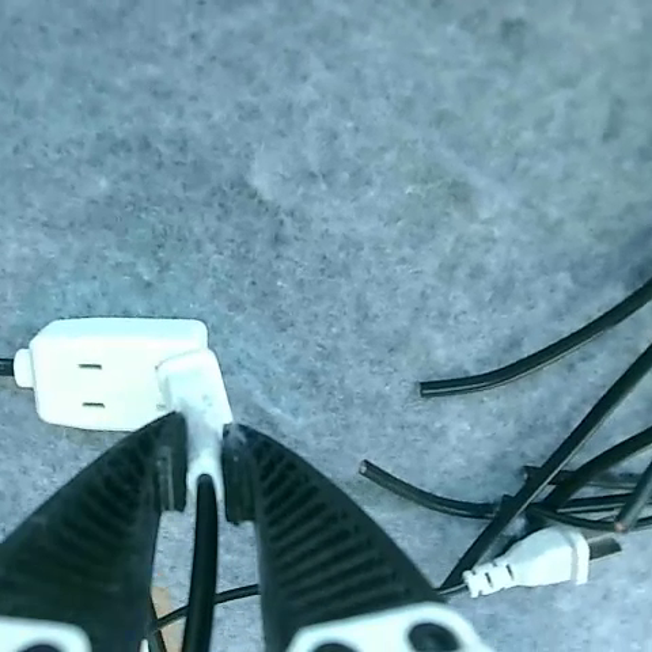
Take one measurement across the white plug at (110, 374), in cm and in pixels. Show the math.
True size ~ 3.3 cm
Endpoints: (110, 318), (110, 429)
Apparent size = 429 - 318 = 111 px
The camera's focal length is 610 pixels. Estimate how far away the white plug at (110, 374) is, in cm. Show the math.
Depth = focal length * true size / apparent size = 610 * 3.3 / 111 = 18.1 cm
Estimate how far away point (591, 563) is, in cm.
21.1
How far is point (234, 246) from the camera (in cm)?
18.2
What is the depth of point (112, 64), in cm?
16.8
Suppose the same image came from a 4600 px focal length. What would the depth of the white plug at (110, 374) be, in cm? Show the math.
Depth = focal length * true size / apparent size = 4600 * 3.3 / 111 = 136.8 cm
